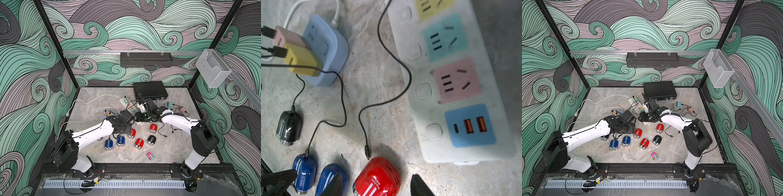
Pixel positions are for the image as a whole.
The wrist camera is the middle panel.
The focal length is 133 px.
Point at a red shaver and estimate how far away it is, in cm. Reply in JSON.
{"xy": [377, 186], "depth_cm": 17.8}
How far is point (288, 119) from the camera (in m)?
0.29
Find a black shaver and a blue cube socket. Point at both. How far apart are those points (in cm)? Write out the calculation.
Black shaver: at (288, 127), depth ≈ 29.2 cm
Blue cube socket: at (328, 48), depth ≈ 21.4 cm
Gap in the image plane ≈ 17.4 cm
Depth gap = 29.2 - 21.4 = 7.8 cm
Straight-line distance = √(gap in the image plane² + depth gap²) = √(17.4² + 7.8²) = 19.1 cm
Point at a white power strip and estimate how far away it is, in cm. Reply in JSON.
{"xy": [447, 81], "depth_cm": 13.2}
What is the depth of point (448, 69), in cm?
13.2
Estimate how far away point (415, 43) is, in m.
0.15
